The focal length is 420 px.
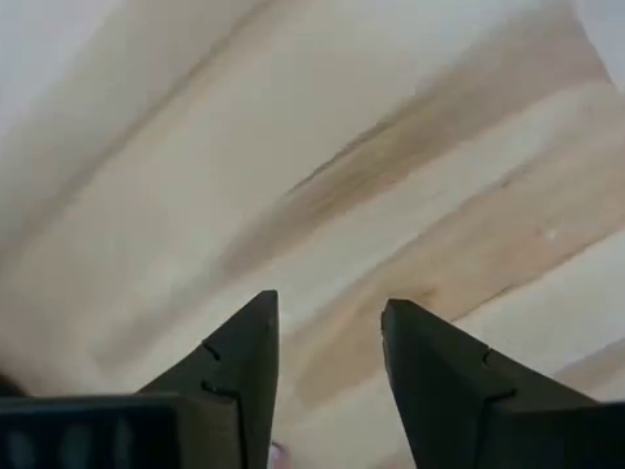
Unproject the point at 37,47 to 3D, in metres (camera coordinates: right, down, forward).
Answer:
(-0.100, -0.068, 0.148)

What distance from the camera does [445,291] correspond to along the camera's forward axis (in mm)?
171

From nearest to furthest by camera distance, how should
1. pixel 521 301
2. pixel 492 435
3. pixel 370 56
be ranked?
1. pixel 492 435
2. pixel 370 56
3. pixel 521 301

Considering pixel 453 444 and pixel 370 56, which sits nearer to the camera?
pixel 453 444

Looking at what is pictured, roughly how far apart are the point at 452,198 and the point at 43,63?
0.16 meters

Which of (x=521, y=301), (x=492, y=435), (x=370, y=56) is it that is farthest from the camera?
(x=521, y=301)

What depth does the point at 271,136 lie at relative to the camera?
15.4 cm

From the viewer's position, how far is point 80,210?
6.65 inches

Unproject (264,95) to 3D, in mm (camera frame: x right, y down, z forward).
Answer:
(-17, -49, 149)

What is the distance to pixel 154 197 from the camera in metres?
0.17

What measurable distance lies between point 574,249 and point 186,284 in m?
0.15

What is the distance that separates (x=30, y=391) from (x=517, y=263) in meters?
0.23

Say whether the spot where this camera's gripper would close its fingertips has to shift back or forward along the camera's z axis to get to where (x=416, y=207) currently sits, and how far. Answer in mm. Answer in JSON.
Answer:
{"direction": "forward", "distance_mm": 50}

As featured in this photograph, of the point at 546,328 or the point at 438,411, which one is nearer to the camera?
the point at 438,411

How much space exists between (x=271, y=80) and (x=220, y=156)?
0.03 m

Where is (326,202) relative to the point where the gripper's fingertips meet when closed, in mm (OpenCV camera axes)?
(-1, -32, 51)

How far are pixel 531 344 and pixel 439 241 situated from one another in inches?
2.42

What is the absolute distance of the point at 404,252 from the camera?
0.17 meters

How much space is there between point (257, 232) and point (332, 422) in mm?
99

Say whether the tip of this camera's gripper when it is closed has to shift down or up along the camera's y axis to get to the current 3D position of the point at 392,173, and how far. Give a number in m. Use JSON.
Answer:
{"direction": "up", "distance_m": 0.042}

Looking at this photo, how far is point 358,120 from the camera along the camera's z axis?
150 mm

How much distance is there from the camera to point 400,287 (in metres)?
0.17

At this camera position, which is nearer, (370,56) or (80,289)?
(370,56)

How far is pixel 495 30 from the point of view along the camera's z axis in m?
0.14

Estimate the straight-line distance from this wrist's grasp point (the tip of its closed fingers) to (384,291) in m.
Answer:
0.07

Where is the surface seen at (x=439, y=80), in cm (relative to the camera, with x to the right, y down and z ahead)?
(4.3, -5.2, 14.4)

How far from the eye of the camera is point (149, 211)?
6.58 inches
